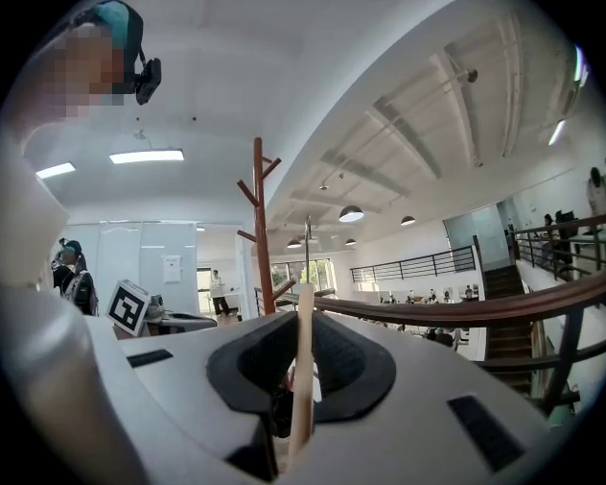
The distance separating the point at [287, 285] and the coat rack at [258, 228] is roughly 0.19 m.
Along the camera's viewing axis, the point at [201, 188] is 2.73 m out.
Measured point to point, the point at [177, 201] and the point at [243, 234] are 3.27 m apart.
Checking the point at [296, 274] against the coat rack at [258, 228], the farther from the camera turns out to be the point at [296, 274].
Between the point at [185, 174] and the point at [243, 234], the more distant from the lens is the point at [185, 174].
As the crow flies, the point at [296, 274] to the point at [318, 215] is 3.01 m.
